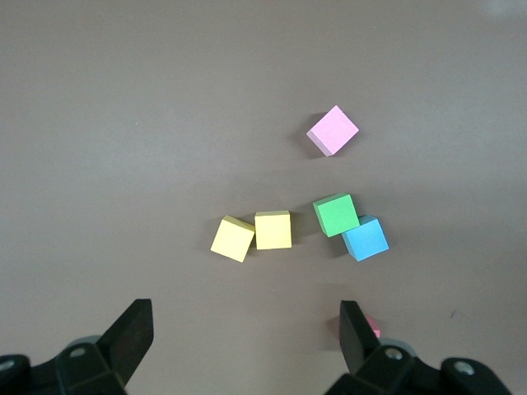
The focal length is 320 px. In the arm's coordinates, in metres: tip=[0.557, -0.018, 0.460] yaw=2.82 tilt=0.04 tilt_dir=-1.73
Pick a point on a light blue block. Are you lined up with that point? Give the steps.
Light blue block: at (365, 240)
Spot straight below the gripper: (262, 224)
Offset right in the image ≈ 0.183 m
Offset up in the image ≈ -0.032 m
Image right, in the arm's axes = (cos(yaw), sin(yaw)) = (cos(2.82), sin(2.82)) = (-0.949, 0.316)
Image up, in the arm's axes = (-sin(yaw), cos(yaw)) = (-0.316, -0.949)
Move = offset right × image right + offset up × image up = 0.183 × (-0.949, 0.316) + (-0.032) × (-0.316, -0.949) = (-0.164, 0.088) m
Goal = tip + move = (0.557, -0.018) + (-0.164, 0.088) = (0.393, 0.070) m
Distance to move = √((-0.164)² + 0.088²) = 0.186 m
Lined up (within 0.02 m)? 0.186 ≥ 0.02, so no
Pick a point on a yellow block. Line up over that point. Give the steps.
Yellow block: at (272, 224)
Spot straight below the gripper: (262, 224)
Offset right in the image ≈ 0.016 m
Offset up in the image ≈ 0.001 m
Image right, in the arm's axes = (cos(yaw), sin(yaw)) = (cos(2.82), sin(2.82)) = (-0.949, 0.316)
Image up, in the arm's axes = (-sin(yaw), cos(yaw)) = (-0.316, -0.949)
Move = offset right × image right + offset up × image up = 0.016 × (-0.949, 0.316) + 0.001 × (-0.316, -0.949) = (-0.015, 0.004) m
Goal = tip + move = (0.557, -0.018) + (-0.015, 0.004) = (0.542, -0.014) m
Distance to move = √((-0.015)² + 0.004²) = 0.016 m
Lined up before moving (within 0.02 m)? 0.016 < 0.02, so yes
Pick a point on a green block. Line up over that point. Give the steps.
Green block: at (338, 217)
Spot straight below the gripper: (262, 224)
Offset right in the image ≈ 0.134 m
Offset up in the image ≈ 0.011 m
Image right, in the arm's axes = (cos(yaw), sin(yaw)) = (cos(2.82), sin(2.82)) = (-0.949, 0.316)
Image up, in the arm's axes = (-sin(yaw), cos(yaw)) = (-0.316, -0.949)
Move = offset right × image right + offset up × image up = 0.134 × (-0.949, 0.316) + 0.011 × (-0.316, -0.949) = (-0.131, 0.032) m
Goal = tip + move = (0.557, -0.018) + (-0.131, 0.032) = (0.426, 0.014) m
Distance to move = √((-0.131)² + 0.032²) = 0.135 m
Lined up before moving (within 0.02 m)? 0.135 ≥ 0.02, so no
